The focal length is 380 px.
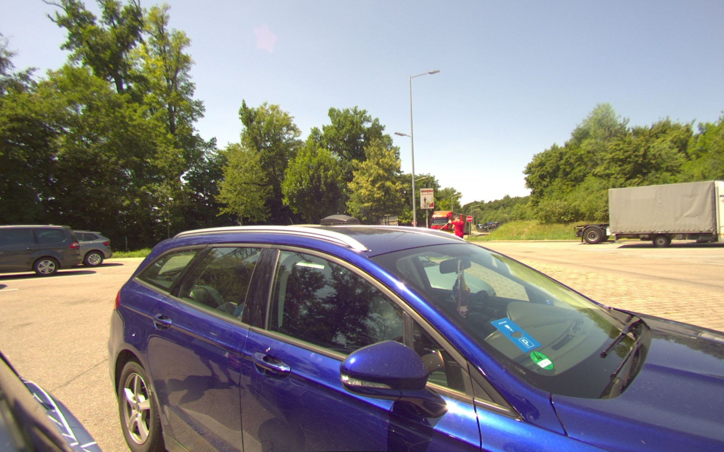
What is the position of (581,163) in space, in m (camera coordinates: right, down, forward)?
(28.58, -7.57, 47.77)

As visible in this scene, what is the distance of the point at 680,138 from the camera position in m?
38.3

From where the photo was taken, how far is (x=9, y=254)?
39.5ft

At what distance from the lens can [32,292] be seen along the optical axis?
9.38m

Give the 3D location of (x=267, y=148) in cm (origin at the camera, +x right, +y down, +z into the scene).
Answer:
(-1132, -947, 4773)

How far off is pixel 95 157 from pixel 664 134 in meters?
51.8

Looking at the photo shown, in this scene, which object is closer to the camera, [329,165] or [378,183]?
[378,183]

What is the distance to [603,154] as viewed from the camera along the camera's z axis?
38890mm

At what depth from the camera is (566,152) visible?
47154mm

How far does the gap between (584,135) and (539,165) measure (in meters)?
7.13

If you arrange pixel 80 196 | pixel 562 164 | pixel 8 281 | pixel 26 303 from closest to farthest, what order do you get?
1. pixel 26 303
2. pixel 8 281
3. pixel 80 196
4. pixel 562 164

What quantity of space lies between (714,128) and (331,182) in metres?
36.9

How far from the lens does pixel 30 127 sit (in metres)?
25.2

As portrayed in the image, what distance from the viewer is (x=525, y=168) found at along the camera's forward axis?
4954 centimetres

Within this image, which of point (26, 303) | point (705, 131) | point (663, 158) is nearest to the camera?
point (26, 303)

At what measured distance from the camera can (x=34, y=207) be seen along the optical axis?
21424 millimetres

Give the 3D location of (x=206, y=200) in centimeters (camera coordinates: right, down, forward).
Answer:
(-1648, -258, 4147)

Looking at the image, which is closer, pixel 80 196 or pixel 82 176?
pixel 80 196

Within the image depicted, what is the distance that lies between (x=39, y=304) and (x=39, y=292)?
2.13 m

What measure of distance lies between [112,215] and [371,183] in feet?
60.5

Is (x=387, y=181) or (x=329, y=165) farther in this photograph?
(x=329, y=165)

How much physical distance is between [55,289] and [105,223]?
1973cm

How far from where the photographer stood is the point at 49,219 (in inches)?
962
